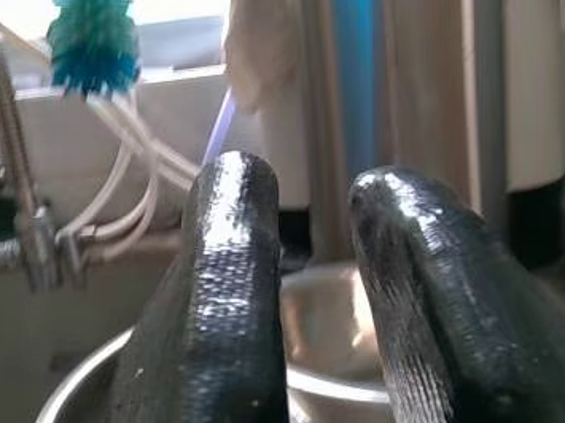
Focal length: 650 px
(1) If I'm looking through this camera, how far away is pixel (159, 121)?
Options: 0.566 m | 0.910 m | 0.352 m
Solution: 0.566 m
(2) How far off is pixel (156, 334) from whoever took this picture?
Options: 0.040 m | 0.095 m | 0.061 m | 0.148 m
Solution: 0.061 m
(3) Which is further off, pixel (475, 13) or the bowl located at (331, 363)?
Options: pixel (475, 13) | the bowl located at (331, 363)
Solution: pixel (475, 13)
